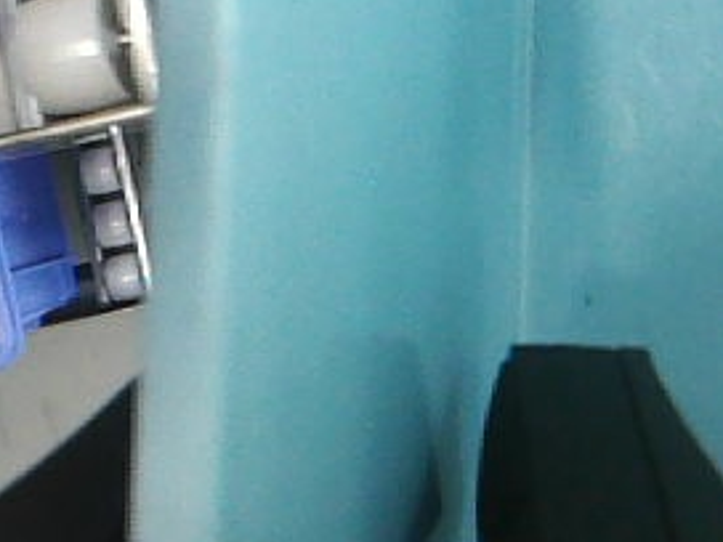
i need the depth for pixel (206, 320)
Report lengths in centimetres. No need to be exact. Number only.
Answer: 8
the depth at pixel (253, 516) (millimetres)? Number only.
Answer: 83
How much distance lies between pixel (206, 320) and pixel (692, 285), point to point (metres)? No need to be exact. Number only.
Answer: 0.10
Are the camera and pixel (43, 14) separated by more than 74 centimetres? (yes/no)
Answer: no
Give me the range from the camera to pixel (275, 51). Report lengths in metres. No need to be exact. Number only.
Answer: 0.09
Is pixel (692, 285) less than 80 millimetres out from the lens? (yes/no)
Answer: no
